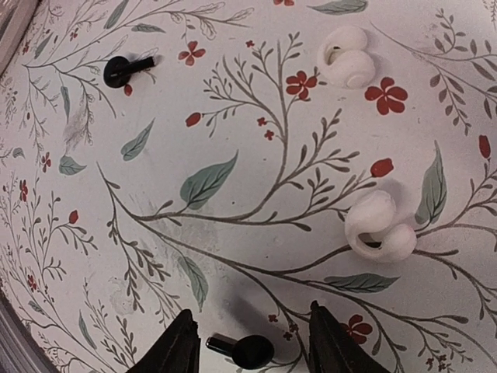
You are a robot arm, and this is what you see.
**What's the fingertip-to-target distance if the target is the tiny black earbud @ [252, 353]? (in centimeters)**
roughly 2.0 cm

